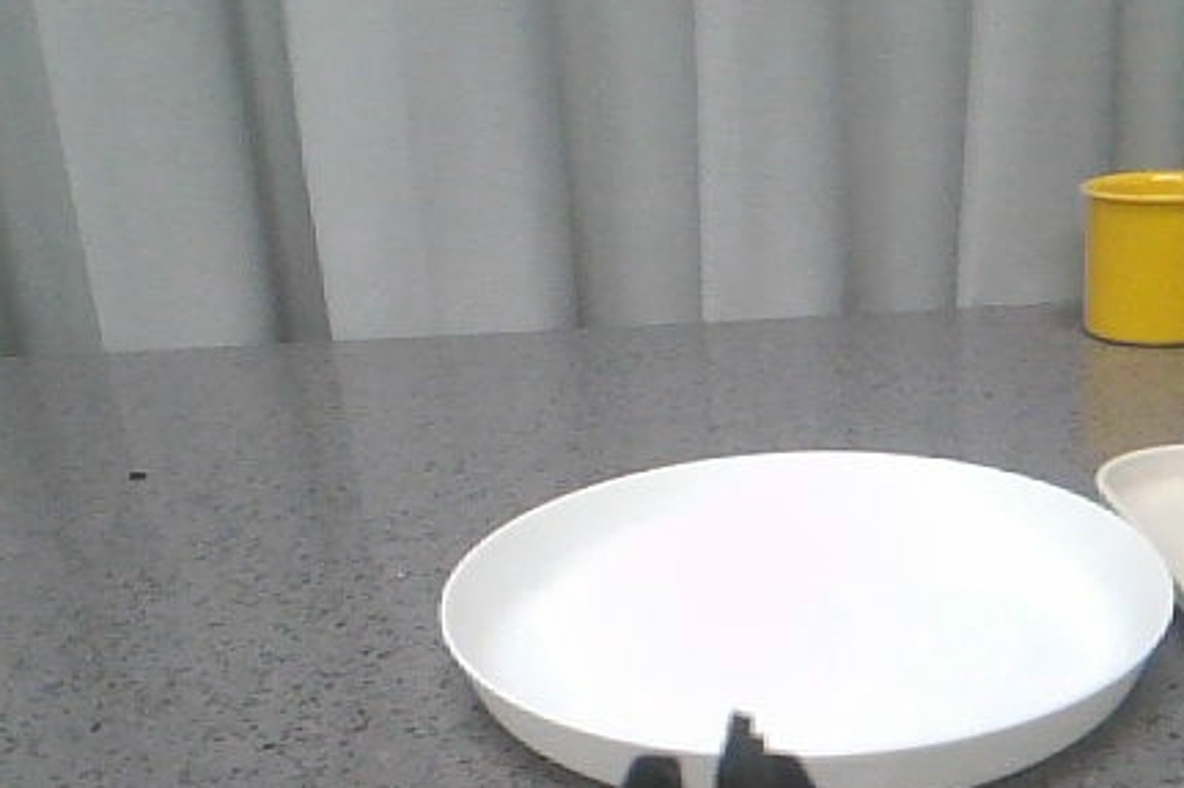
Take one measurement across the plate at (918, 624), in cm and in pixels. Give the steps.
True size ≈ 17.2 cm
Edge pixels: (443, 630), (1163, 630)
Apparent size = 1163 − 443 = 720 px
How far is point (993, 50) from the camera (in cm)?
66.1
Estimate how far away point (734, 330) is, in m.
0.70
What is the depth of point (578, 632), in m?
0.37
